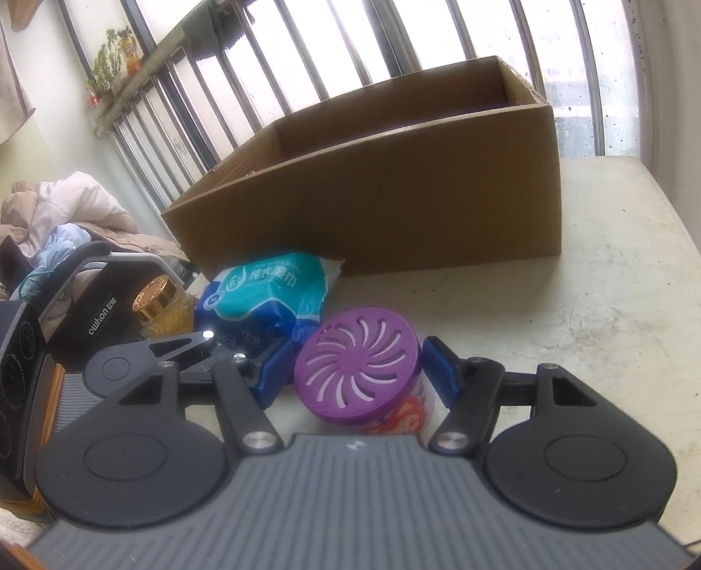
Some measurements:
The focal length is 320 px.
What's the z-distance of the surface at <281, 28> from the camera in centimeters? 69.1 cm.
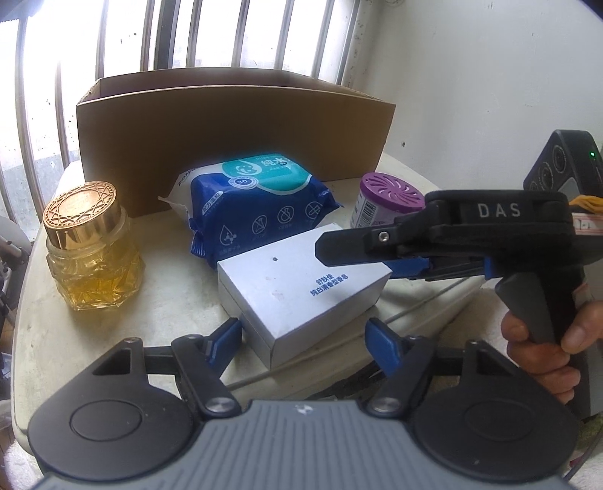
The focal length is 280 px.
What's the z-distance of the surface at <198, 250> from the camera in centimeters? 17.5 cm.
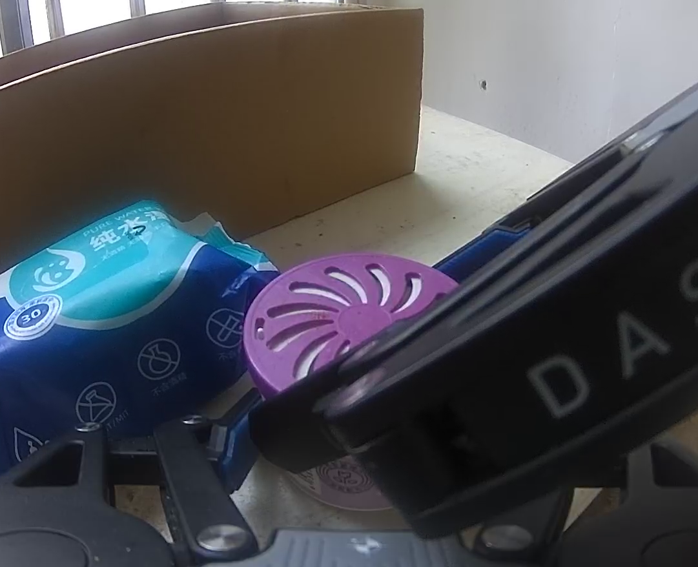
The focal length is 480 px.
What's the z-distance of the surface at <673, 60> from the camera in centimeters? 49.9 cm.
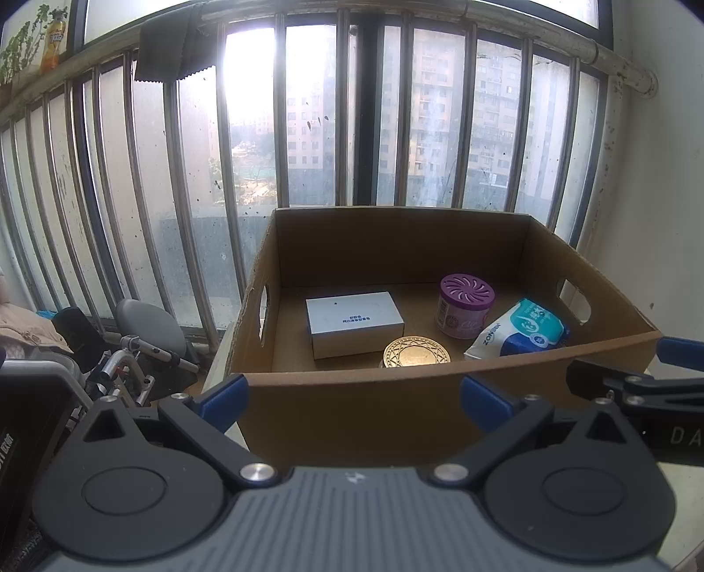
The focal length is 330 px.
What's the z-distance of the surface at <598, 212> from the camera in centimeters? 63.3 cm.
